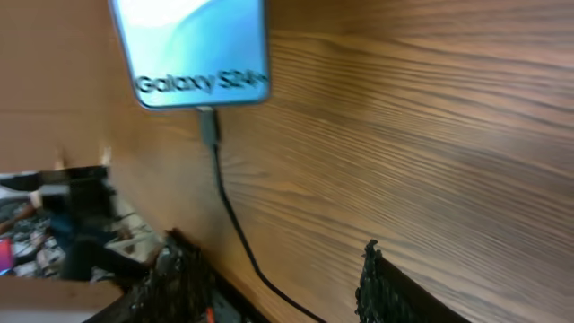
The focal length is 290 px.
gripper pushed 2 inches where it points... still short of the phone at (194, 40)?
Yes.
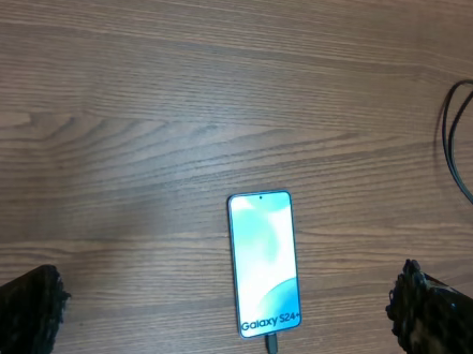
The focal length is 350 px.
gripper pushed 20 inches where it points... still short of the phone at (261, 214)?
No.
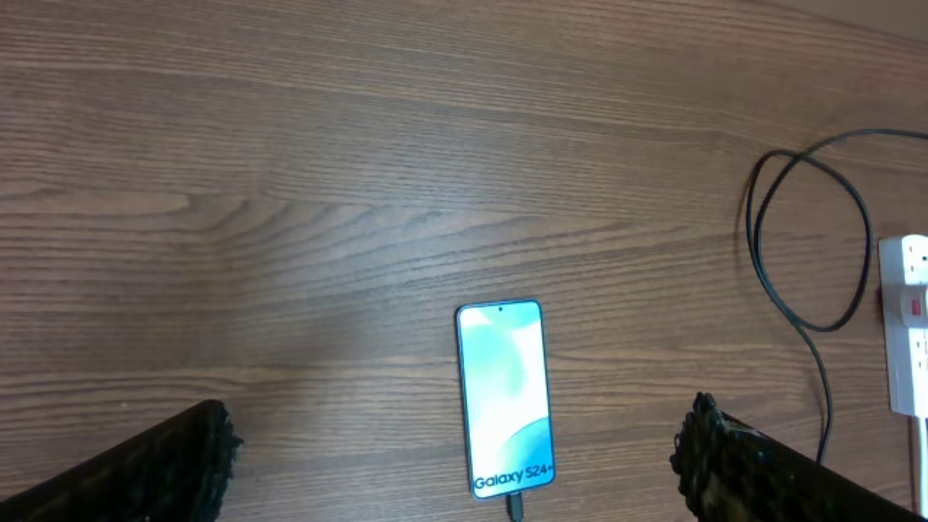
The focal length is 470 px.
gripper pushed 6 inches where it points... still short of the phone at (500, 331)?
Yes.
